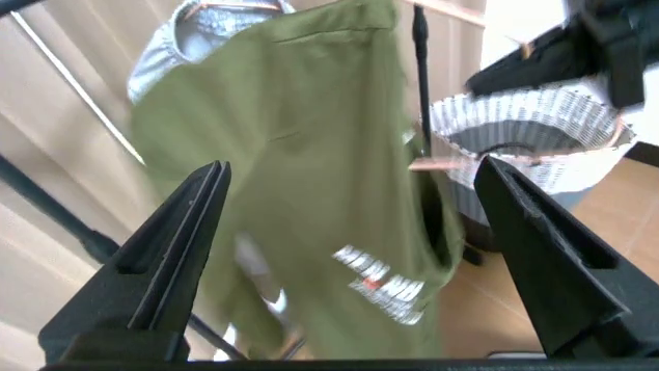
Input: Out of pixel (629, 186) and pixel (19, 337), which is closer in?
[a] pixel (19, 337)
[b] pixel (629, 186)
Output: a
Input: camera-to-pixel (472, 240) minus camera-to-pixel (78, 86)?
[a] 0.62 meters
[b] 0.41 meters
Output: a
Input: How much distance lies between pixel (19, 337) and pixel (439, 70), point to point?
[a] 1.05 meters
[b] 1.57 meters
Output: b
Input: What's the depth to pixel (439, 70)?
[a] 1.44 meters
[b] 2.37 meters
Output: a
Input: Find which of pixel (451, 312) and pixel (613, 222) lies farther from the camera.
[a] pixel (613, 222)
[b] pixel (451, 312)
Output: a
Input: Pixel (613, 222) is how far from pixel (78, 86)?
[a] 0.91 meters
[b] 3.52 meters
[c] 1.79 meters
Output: c
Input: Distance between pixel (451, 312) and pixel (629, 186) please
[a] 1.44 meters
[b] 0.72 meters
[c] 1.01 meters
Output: c
